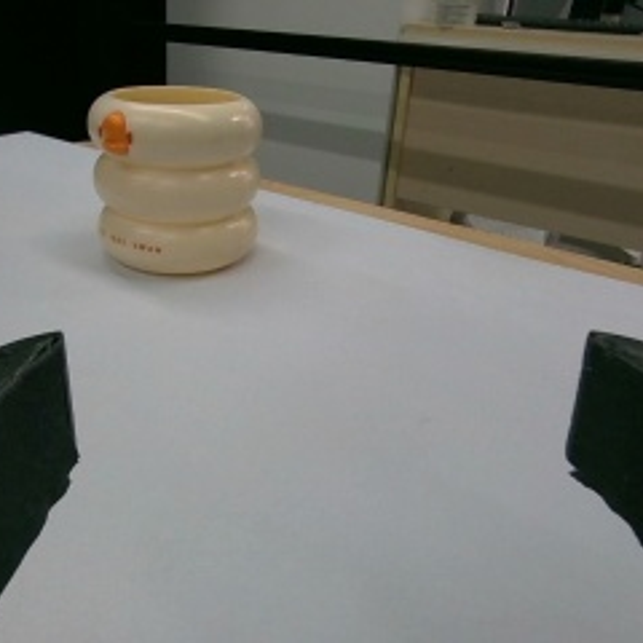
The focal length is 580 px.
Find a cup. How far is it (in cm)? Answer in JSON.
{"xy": [175, 178], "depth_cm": 32.4}
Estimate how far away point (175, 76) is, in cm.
173.1
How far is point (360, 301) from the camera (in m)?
0.337
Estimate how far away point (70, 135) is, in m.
1.674
